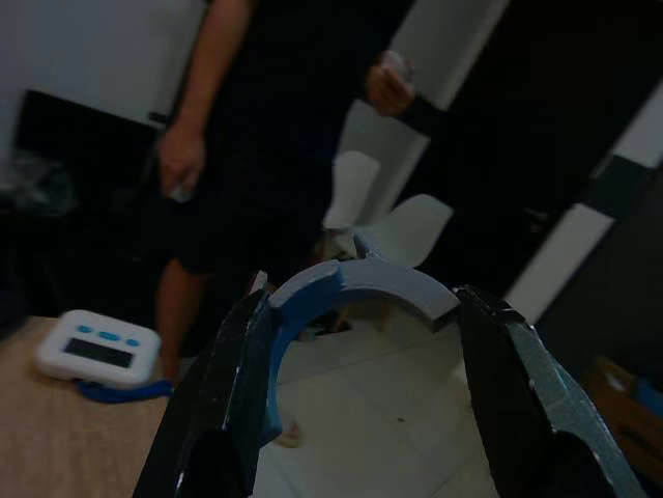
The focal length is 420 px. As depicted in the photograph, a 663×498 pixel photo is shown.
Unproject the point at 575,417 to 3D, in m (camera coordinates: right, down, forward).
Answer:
(0.038, 0.026, 0.066)

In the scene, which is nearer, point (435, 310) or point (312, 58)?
point (435, 310)

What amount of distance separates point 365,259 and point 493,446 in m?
0.052

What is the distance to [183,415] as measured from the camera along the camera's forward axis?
0.226 ft

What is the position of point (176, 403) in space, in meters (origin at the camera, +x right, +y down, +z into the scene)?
(-0.027, 0.027, 0.072)

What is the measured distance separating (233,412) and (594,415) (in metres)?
0.058

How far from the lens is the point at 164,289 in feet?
3.478

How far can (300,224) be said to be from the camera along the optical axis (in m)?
1.034

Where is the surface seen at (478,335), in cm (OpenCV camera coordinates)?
(3.1, 1.9, 9.3)

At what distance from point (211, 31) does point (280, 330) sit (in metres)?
0.926

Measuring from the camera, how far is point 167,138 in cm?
88.6

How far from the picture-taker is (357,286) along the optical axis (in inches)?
4.27

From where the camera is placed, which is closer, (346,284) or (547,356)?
(547,356)

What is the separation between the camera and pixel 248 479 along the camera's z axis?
0.074 meters

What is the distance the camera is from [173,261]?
1.026 m

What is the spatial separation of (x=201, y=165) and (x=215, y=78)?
18.3 cm

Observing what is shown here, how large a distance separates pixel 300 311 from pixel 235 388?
36mm

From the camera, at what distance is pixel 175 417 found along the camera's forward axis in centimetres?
6.9

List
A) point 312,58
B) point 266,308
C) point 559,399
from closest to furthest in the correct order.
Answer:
point 559,399 < point 266,308 < point 312,58

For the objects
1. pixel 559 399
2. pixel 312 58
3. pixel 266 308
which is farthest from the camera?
pixel 312 58

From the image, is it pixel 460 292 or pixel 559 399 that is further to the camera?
pixel 460 292

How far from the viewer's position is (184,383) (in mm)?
76

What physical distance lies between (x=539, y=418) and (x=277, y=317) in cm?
6.1
